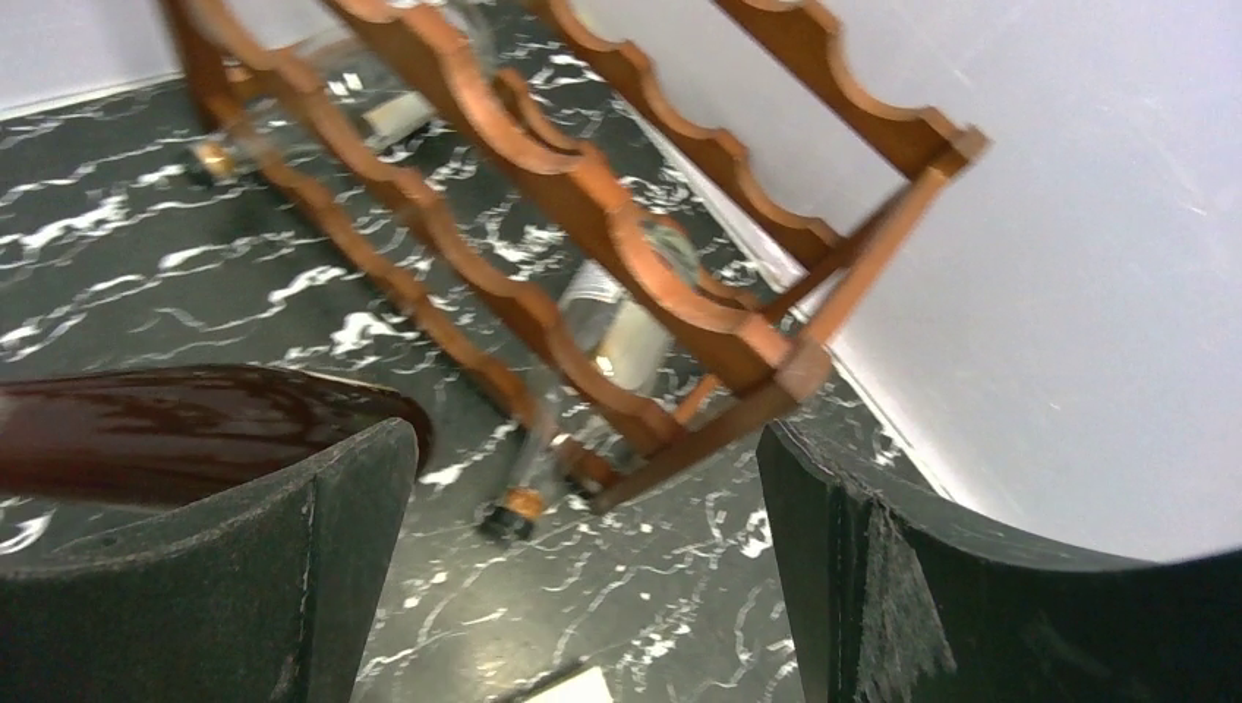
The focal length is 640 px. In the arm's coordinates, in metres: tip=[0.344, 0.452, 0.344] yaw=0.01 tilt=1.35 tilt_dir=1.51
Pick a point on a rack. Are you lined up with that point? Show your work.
Rack: at (769, 365)
Where the gripper would land if lowered straight down: (460, 592)
Gap right in the image ~ 0.091 m
Gap up in the image ~ 0.058 m
Image right, in the arm's axes = (cos(yaw), sin(yaw)) = (cos(0.01), sin(0.01)) = (1.000, 0.010)
Image up, in the arm's axes = (-sin(yaw), cos(yaw)) = (-0.010, 1.000)
Move = gap right * image right + gap up * image up = 0.091 * (1.000, 0.010) + 0.058 * (-0.010, 1.000) = (0.090, 0.059) m
New position = tip + move = (0.344, 0.452) + (0.090, 0.059) = (0.434, 0.511) m
Length of the move = sqrt(0.090**2 + 0.059**2) = 0.108 m
Lined up (within 0.02 m)? 0.108 >= 0.02, so no
